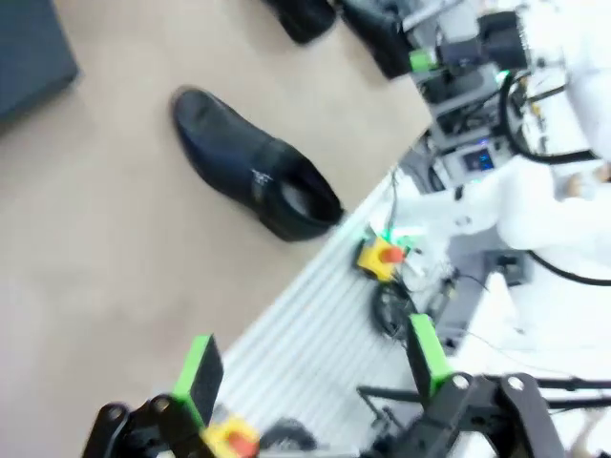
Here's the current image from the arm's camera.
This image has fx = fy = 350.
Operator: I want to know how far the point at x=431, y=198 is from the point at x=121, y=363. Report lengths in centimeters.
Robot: 72.0 centimeters
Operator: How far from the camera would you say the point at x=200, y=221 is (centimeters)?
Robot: 42.5 centimeters
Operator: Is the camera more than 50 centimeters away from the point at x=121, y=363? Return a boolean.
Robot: false
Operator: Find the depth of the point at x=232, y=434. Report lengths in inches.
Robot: 19.0 inches
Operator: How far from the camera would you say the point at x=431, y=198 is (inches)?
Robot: 31.2 inches
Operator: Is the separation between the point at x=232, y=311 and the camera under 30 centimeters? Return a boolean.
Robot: false
